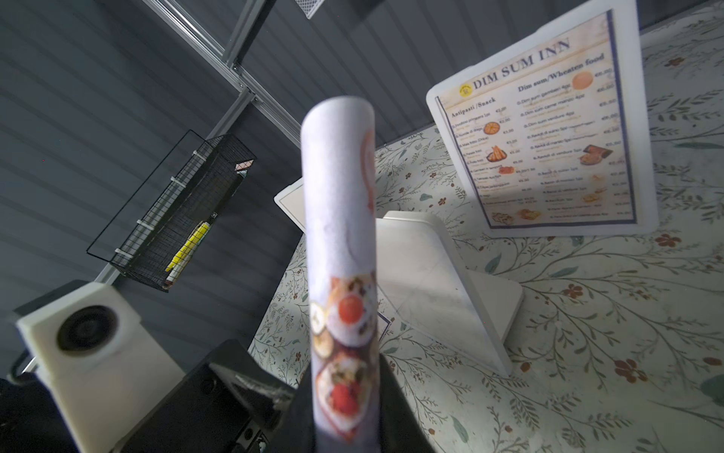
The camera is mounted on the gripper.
Operator: The white-rimmed holder at pixel x=644, y=176 or point x=254, y=228: which one is farther away from the camera?
Robot: Point x=254, y=228.
Operator: Could you estimate how far point x=568, y=300 is from the camera? (in centimetres) A rough figure will do.
Robot: 28 cm.
Operator: which is deeper point x=250, y=246 or point x=537, y=312
Robot: Point x=250, y=246.
